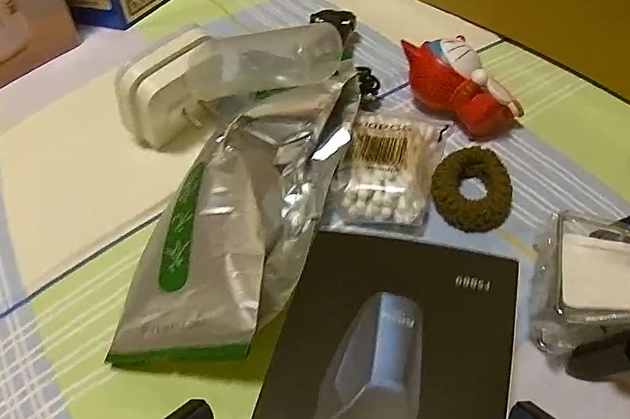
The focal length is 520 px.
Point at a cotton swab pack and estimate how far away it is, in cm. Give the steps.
Position in the image: (387, 166)
Opposite edges: (341, 168), (431, 181)
Size in pixels = √((431 − 341)² + (181 − 168)²) = 91 px
Real size ≈ 4.5 cm
Depth = focal length × real size ÷ size in pixels = 520 × 4.5 ÷ 91 = 25.7 cm
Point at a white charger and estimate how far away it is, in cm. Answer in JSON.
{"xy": [166, 83], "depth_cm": 25.1}
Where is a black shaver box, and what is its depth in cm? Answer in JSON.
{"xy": [383, 369], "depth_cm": 16.4}
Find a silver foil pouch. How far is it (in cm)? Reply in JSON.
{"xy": [230, 237], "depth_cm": 20.6}
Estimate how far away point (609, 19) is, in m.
0.28
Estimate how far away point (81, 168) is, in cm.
28.9
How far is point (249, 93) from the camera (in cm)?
25.1
